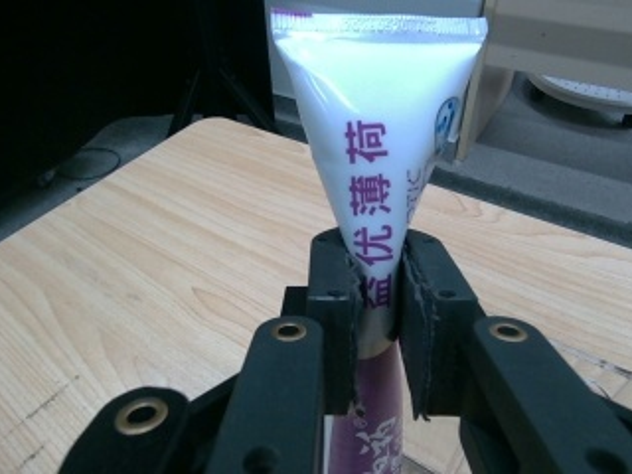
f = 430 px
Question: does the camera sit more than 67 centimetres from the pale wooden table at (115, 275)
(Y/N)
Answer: N

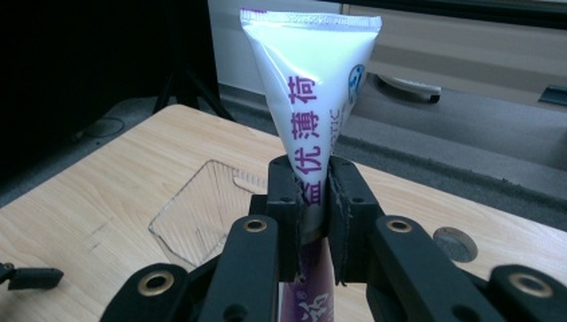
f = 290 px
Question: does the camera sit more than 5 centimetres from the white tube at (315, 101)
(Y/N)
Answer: Y

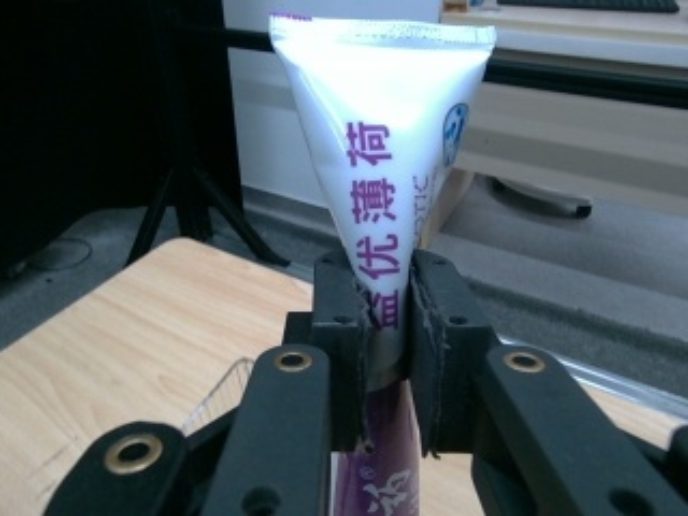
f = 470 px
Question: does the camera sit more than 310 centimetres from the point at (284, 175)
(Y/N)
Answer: N

